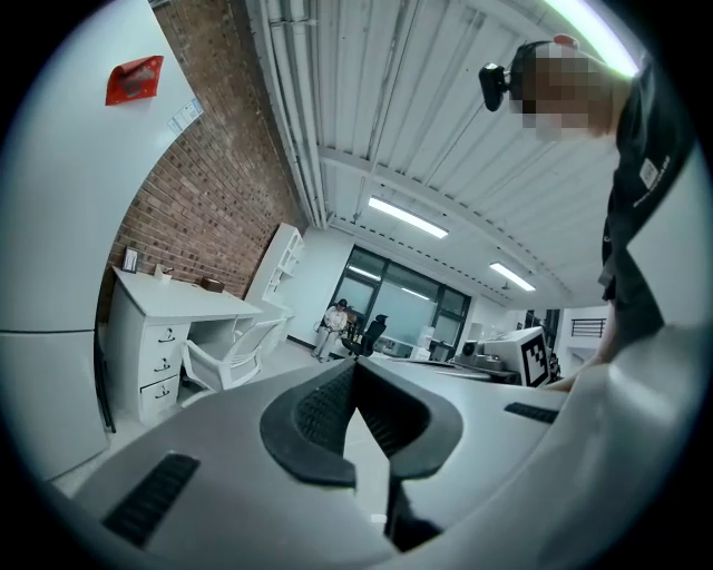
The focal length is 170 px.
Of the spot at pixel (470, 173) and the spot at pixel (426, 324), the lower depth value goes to the spot at pixel (470, 173).
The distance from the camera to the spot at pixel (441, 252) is 3.47 m.
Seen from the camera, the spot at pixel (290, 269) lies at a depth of 2.89 m.
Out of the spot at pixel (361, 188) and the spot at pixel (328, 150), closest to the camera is the spot at pixel (328, 150).
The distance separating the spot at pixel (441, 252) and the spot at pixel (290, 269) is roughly 3.19 m.
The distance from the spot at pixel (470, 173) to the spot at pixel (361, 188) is 1.60 m.
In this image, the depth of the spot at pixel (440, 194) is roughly 1.92 m.
